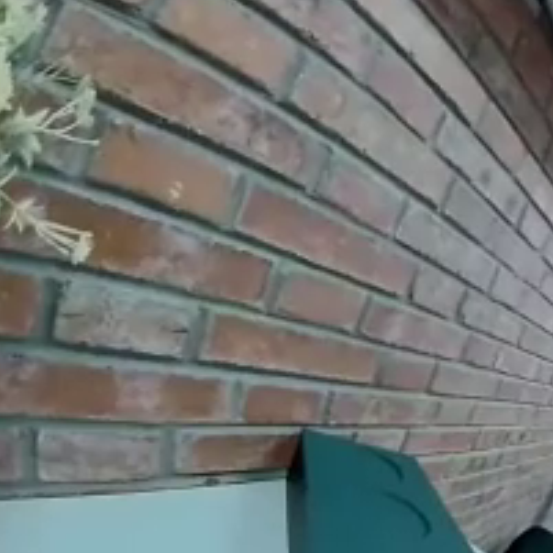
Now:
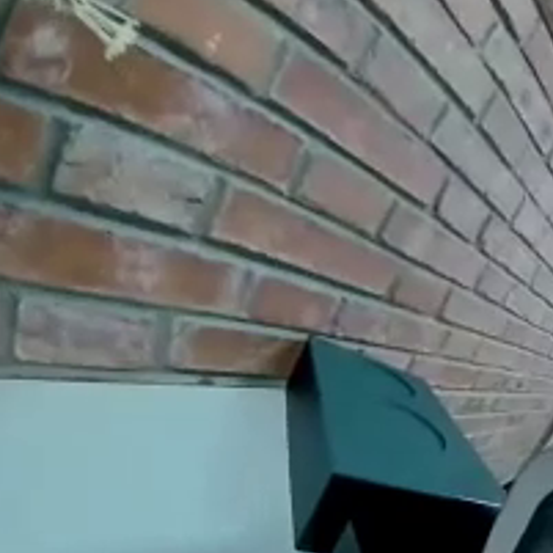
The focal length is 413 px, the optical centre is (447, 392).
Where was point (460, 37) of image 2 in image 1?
[411, 135]
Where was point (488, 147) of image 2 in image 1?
[454, 230]
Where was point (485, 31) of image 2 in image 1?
[435, 124]
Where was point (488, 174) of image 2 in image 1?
[458, 255]
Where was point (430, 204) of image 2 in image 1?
[404, 294]
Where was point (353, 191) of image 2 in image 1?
[327, 296]
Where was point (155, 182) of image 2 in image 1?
[143, 321]
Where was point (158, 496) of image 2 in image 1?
out of view
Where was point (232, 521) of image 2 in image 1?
out of view
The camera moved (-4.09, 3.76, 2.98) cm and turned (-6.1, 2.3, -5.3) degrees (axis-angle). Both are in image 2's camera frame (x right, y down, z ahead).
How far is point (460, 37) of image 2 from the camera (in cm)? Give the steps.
Same point in image 1: (411, 135)
Lens distortion: too large to triangulate
Depth by eye ≈ 34.8 cm
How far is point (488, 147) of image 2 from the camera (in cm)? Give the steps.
Same point in image 1: (454, 230)
Lens distortion: too large to triangulate
Depth by eye ≈ 48.1 cm
